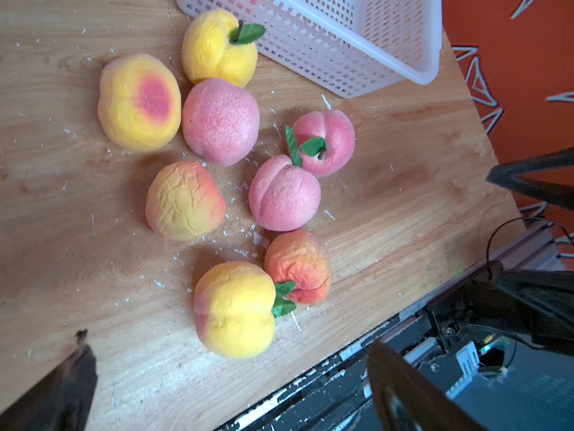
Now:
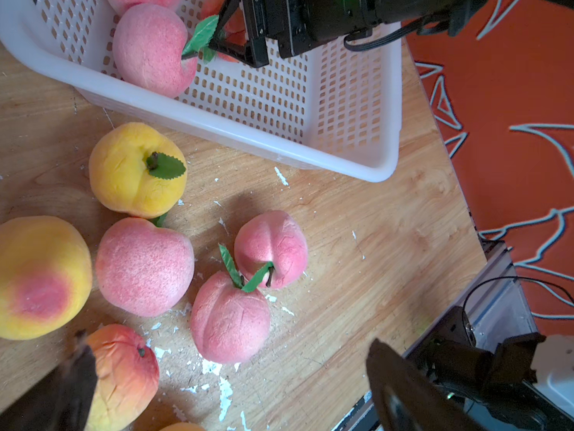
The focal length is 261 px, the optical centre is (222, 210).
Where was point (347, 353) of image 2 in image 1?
[383, 268]
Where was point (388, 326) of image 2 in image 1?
[424, 257]
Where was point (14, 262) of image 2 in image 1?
[139, 67]
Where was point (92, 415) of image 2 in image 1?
[181, 199]
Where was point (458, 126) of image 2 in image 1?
[493, 103]
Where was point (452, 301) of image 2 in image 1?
[490, 254]
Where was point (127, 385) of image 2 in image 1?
[207, 189]
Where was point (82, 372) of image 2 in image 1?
on the gripper
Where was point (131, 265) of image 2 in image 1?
[217, 99]
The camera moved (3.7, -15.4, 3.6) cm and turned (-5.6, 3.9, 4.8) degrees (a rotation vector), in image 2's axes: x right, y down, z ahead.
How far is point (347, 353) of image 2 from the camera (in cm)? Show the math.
Same point in image 1: (383, 268)
Lens distortion: small, but non-square pixels can throw off triangulation
Depth by eye: about 34.1 cm
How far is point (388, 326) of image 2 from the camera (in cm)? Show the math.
Same point in image 1: (424, 257)
Lens distortion: small, but non-square pixels can throw off triangulation
Depth by eye: about 37.5 cm
